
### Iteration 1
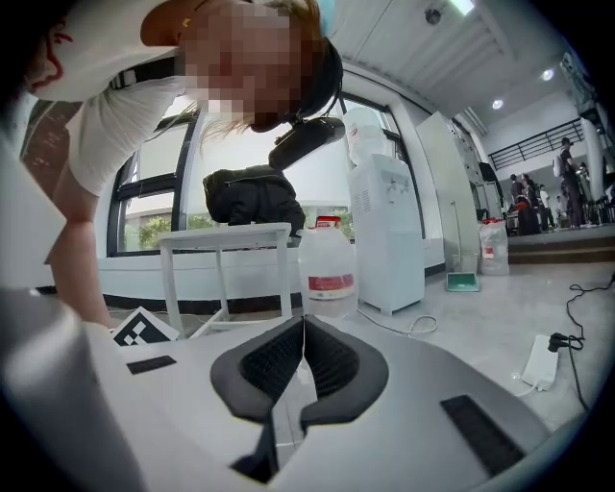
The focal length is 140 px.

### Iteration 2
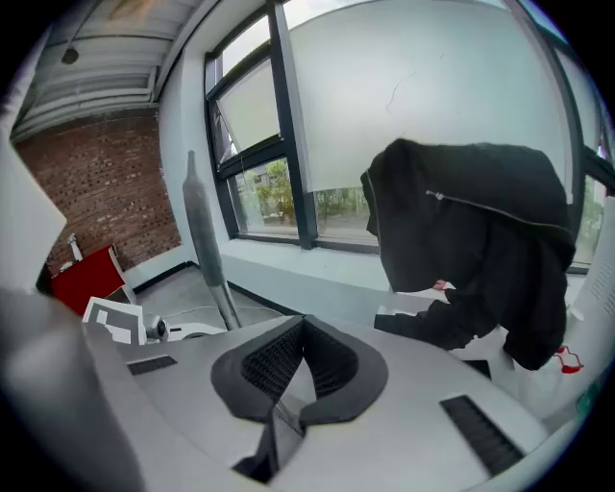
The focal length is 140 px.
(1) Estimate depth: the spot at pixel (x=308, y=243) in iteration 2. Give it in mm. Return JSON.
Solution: {"estimate_mm": 929}
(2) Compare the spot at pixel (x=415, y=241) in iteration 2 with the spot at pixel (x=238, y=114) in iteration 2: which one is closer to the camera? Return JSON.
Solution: {"estimate": "spot at pixel (x=415, y=241) in iteration 2"}
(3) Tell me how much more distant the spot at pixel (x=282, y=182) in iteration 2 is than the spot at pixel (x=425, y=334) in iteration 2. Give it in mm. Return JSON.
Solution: {"estimate_mm": 754}
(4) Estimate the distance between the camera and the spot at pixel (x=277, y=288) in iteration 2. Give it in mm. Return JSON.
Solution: {"estimate_mm": 852}
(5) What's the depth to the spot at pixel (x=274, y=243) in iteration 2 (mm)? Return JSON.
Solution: {"estimate_mm": 1123}
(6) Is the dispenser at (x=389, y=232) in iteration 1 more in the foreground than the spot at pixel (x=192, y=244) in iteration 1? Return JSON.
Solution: {"estimate": false}
